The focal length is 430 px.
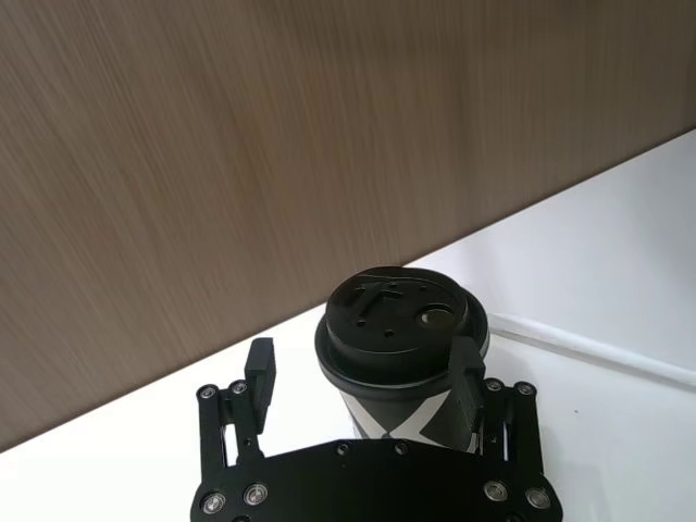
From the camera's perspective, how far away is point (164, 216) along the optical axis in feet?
1.005

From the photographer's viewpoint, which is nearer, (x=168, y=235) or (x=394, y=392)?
(x=394, y=392)

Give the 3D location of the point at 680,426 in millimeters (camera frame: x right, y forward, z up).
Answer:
(189, 243, -92)

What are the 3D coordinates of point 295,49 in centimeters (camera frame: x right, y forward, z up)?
(-3.7, 29.4, 14.9)

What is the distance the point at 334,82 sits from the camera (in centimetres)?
31.6

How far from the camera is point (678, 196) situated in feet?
1.437

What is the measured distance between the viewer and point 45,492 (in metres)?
0.310

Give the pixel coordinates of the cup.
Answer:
[397,320]

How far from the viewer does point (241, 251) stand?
1.137 ft

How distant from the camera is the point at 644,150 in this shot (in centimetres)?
52.4

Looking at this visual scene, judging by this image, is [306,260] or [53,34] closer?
[53,34]

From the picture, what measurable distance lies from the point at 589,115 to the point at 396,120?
243mm

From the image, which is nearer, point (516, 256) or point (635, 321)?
point (635, 321)

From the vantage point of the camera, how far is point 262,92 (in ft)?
0.973

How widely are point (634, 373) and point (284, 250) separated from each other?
0.883ft

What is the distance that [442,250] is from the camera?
45.0cm

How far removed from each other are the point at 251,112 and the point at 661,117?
0.492 metres
